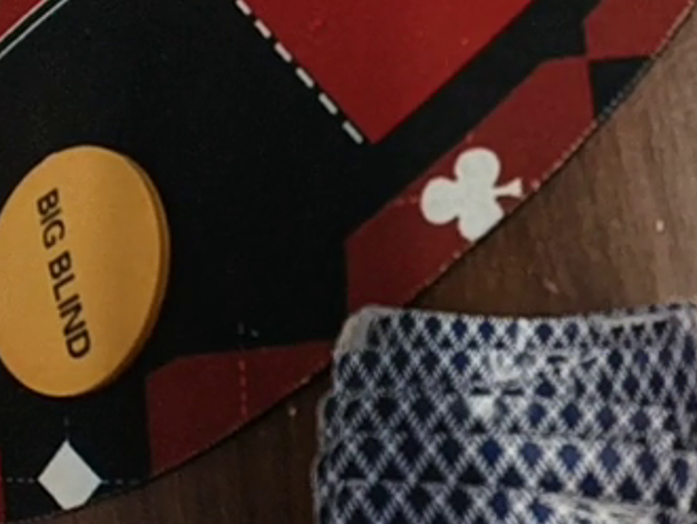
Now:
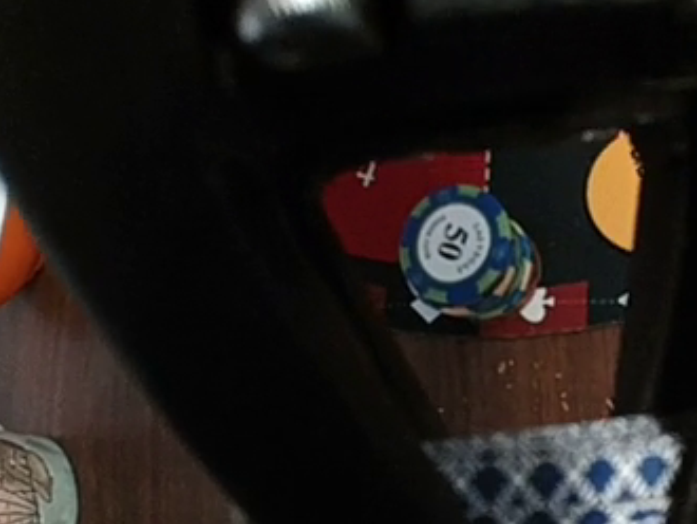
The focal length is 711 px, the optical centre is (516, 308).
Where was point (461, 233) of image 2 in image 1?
out of view
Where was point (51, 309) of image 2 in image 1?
out of view
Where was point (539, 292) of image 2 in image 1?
out of view
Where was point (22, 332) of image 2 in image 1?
out of view
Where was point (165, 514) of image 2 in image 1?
out of view
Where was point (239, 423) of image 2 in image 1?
moved
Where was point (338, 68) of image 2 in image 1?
out of view
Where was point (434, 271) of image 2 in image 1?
out of view
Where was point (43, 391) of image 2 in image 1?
out of view
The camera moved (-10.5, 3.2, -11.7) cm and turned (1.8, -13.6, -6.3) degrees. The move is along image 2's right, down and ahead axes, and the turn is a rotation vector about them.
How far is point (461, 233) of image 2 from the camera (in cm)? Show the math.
Match in image 1: out of view, so can't triangulate
Depth by eye ≈ 22.8 cm
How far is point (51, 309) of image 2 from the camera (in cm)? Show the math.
Match in image 1: out of view, so can't triangulate
Depth by eye ≈ 37.3 cm
